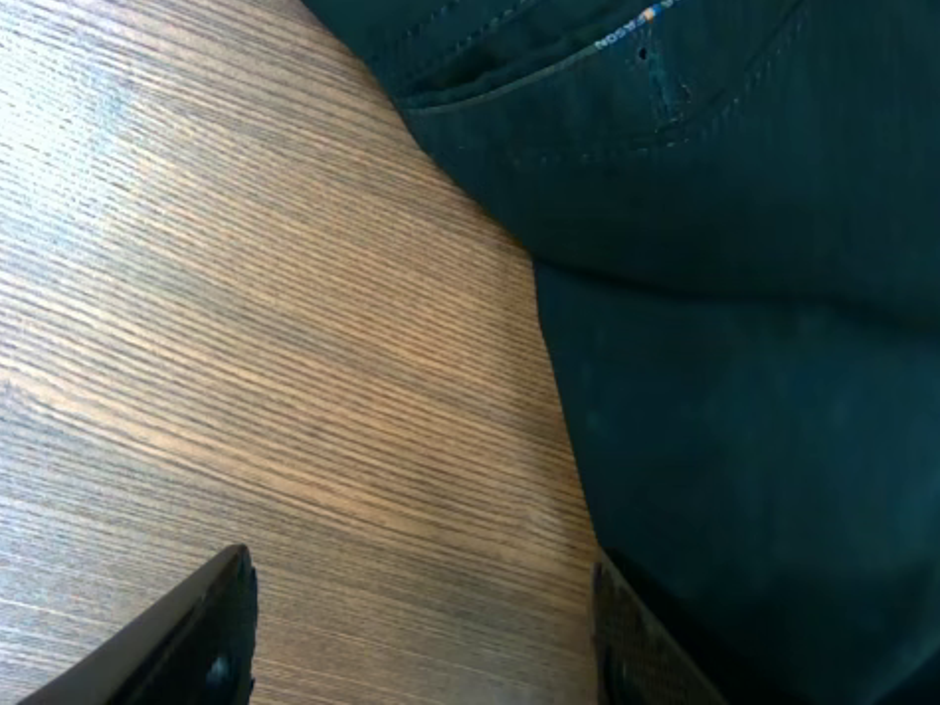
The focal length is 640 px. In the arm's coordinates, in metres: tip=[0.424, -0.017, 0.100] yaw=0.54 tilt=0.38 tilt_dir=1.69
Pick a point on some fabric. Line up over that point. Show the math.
Fabric: pixel (758, 161)
Going straight down, the gripper lands at: (368, 419)
Offset right in the image ~ 0.082 m
Offset up in the image ~ 0.071 m
Image right, in the arm's axes = (cos(yaw), sin(yaw)) = (cos(0.54), sin(0.54)) = (0.858, 0.514)
Image up, in the arm's axes = (-sin(yaw), cos(yaw)) = (-0.514, 0.858)
Move = offset right * image right + offset up * image up = 0.082 * (0.858, 0.514) + 0.071 * (-0.514, 0.858) = (0.034, 0.103) m
New position = tip + move = (0.424, -0.017) + (0.034, 0.103) = (0.458, 0.086) m
Length of the move = sqrt(0.034**2 + 0.103**2) = 0.108 m
Lined up to begin with (within 0.02 m)? 0.108 >= 0.02, so no
